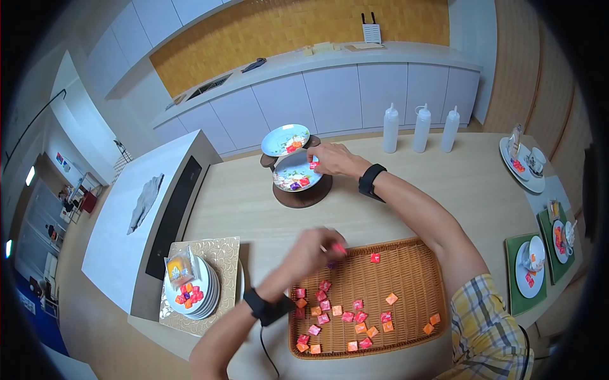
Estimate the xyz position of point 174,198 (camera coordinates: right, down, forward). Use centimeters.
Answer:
(-45.2, 1.5, 59.8)

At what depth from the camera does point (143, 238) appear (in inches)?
18.20

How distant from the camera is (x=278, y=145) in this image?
1.872ft

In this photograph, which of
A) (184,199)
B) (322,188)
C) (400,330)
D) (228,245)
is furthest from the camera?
(184,199)

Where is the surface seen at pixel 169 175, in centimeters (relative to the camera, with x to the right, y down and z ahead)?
(-49.3, -6.7, 61.7)

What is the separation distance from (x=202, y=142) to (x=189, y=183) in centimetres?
21.5

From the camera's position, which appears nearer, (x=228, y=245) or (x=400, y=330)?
(x=400, y=330)

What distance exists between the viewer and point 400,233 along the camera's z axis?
459 millimetres

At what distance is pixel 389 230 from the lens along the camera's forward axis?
1.542 ft

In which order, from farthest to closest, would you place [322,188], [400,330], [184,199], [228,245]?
[184,199]
[322,188]
[228,245]
[400,330]

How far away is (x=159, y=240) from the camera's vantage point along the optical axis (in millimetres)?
506

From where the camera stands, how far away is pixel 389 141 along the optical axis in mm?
583

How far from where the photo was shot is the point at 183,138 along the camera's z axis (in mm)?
725

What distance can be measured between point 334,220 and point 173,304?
0.520m

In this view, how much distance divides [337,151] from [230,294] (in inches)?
16.74

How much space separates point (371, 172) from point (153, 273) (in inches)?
25.88

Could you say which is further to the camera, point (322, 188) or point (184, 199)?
point (184, 199)

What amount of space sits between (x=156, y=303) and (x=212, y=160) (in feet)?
2.224

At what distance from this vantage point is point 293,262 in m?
0.291

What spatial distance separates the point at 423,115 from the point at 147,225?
0.948m

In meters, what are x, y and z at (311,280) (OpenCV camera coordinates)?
(0.027, 0.208, 0.436)

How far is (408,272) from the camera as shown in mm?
382
